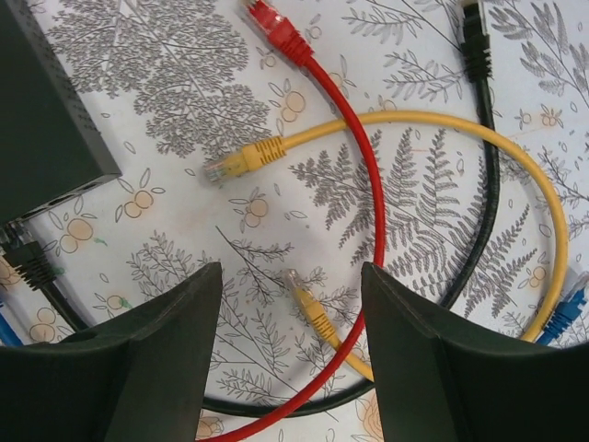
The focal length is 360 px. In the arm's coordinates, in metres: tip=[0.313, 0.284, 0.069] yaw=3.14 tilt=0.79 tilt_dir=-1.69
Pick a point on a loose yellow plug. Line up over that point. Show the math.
Loose yellow plug: pixel (308, 303)
Where the gripper would land: (281, 250)
Offset right in the picture: about 0.013 m
Offset up in the picture: about -0.026 m
Picture right, in the arm's axes = (cos(yaw), sin(yaw)) = (cos(3.14), sin(3.14)) = (-1.000, 0.002)
Picture up, in the arm's axes = (-sin(yaw), cos(yaw)) = (-0.002, -1.000)
Move = offset right * picture right + offset up * picture up = 0.013 * (-1.000, 0.002) + (-0.026) * (-0.002, -1.000) = (-0.013, 0.026) m
Target = tip + move = (0.313, 0.284) + (-0.013, 0.026) = (0.300, 0.310) m
Length of the move = sqrt((-0.013)^2 + 0.026^2) = 0.029 m
Lined up already (within 0.02 m)? 0.029 >= 0.02, so no
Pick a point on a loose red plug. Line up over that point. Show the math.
Loose red plug: pixel (276, 28)
Where the gripper would land: (281, 250)
Offset right in the picture: about -0.004 m
Offset up in the picture: about 0.113 m
Picture right, in the arm's axes = (cos(yaw), sin(yaw)) = (cos(3.14), sin(3.14)) = (-1.000, 0.002)
Picture up, in the arm's axes = (-sin(yaw), cos(yaw)) = (-0.002, -1.000)
Move = offset right * picture right + offset up * picture up = -0.004 * (-1.000, 0.002) + 0.113 * (-0.002, -1.000) = (0.004, -0.113) m
Target = tip + move = (0.313, 0.284) + (0.004, -0.113) = (0.317, 0.171) m
Length of the move = sqrt(0.004^2 + (-0.113)^2) = 0.113 m
Lined up already (within 0.02 m)? 0.113 >= 0.02, so no
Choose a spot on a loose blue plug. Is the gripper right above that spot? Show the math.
Loose blue plug: pixel (565, 312)
Where the gripper would land: (281, 250)
Offset right in the picture: about 0.168 m
Offset up in the picture: about -0.038 m
Picture right, in the arm's axes = (cos(yaw), sin(yaw)) = (cos(3.14), sin(3.14)) = (-1.000, 0.002)
Picture up, in the arm's axes = (-sin(yaw), cos(yaw)) = (-0.002, -1.000)
Move = offset right * picture right + offset up * picture up = 0.168 * (-1.000, 0.002) + (-0.038) * (-0.002, -1.000) = (-0.168, 0.038) m
Target = tip + move = (0.313, 0.284) + (-0.168, 0.038) = (0.145, 0.322) m
Length of the move = sqrt((-0.168)^2 + 0.038^2) = 0.172 m
Lined up (within 0.02 m)? 0.172 >= 0.02, so no
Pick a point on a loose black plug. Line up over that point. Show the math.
Loose black plug: pixel (474, 41)
Where the gripper would land: (281, 250)
Offset right in the picture: about 0.101 m
Offset up in the picture: about 0.112 m
Picture right, in the arm's axes = (cos(yaw), sin(yaw)) = (cos(3.14), sin(3.14)) = (-1.000, 0.002)
Picture up, in the arm's axes = (-sin(yaw), cos(yaw)) = (-0.002, -1.000)
Move = offset right * picture right + offset up * picture up = 0.101 * (-1.000, 0.002) + 0.112 * (-0.002, -1.000) = (-0.101, -0.112) m
Target = tip + move = (0.313, 0.284) + (-0.101, -0.112) = (0.212, 0.172) m
Length of the move = sqrt((-0.101)^2 + (-0.112)^2) = 0.151 m
Lined up already (within 0.02 m)? 0.151 >= 0.02, so no
